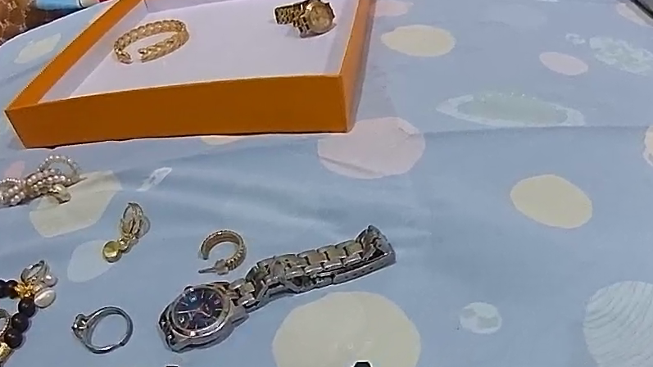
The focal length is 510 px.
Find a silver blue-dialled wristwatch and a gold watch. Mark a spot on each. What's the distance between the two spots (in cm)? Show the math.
Silver blue-dialled wristwatch: at (254, 292), depth: about 17.8 cm
Gold watch: at (305, 15), depth: about 30.9 cm
Difference in the image plane: about 17.5 cm
Depth difference = 30.9 - 17.8 = 13.1 cm
Total distance = sqrt(difference in the image plane^2 + depth difference^2) = sqrt(17.5^2 + 13.1^2) = 21.9 cm
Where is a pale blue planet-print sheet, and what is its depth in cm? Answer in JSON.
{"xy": [549, 279], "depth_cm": 15.8}
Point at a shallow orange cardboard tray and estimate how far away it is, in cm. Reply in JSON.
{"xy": [180, 111], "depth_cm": 24.6}
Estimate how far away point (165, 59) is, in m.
0.338
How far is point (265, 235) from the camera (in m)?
0.202
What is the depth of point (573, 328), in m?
0.144
